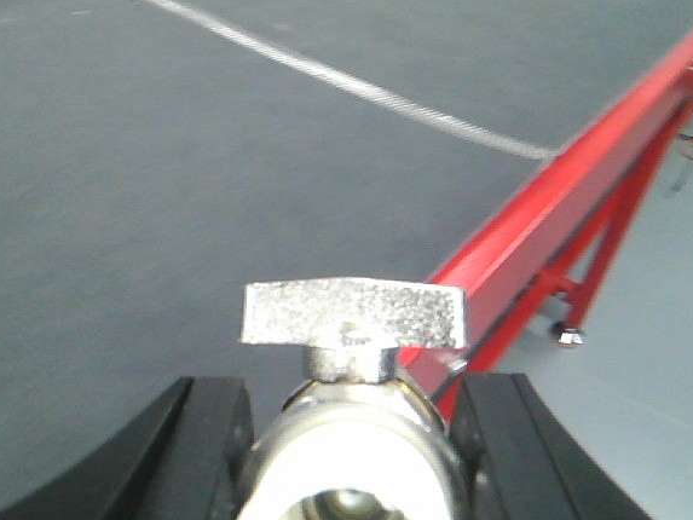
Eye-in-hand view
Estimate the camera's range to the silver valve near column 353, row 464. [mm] 93
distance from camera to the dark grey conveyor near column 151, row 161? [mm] 600
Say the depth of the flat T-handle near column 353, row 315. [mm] 115
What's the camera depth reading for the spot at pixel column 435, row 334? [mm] 114
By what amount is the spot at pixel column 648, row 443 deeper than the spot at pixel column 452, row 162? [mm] 1128
